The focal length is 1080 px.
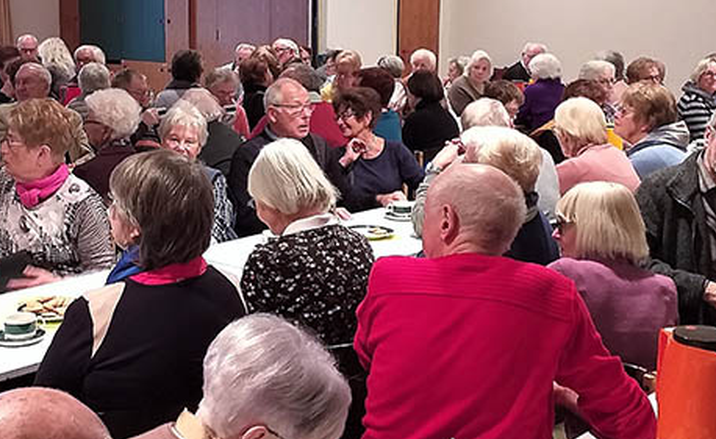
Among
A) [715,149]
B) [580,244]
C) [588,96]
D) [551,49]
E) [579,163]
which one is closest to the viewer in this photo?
[580,244]

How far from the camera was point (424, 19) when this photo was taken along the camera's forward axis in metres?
12.9

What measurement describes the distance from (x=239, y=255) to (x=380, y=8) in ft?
27.4

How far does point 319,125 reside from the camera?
685 cm

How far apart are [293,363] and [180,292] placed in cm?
89

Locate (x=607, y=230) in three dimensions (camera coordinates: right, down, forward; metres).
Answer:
(0.70, 0.03, 3.08)

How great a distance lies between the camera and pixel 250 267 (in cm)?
312

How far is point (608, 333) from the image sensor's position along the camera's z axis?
312 cm

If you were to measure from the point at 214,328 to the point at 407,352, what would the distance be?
48 centimetres

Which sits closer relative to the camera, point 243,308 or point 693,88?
point 243,308

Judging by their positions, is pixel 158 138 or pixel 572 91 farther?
pixel 572 91

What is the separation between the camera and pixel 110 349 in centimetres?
252

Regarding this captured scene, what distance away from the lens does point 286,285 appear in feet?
10.2

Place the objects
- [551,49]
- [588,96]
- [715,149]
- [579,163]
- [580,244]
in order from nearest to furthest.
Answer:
[580,244], [715,149], [579,163], [588,96], [551,49]

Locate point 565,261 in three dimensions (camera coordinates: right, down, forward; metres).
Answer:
(0.59, 0.12, 3.12)

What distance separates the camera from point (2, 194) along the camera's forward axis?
408 centimetres

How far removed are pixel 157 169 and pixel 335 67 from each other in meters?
6.00

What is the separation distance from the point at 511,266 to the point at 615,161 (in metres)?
2.68

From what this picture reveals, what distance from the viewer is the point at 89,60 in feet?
30.0

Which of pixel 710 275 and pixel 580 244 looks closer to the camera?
pixel 580 244

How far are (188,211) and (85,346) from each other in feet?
1.38

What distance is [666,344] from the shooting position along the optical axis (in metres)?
2.31

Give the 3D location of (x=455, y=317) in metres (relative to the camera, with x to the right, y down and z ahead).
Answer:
(0.22, 0.22, 2.44)
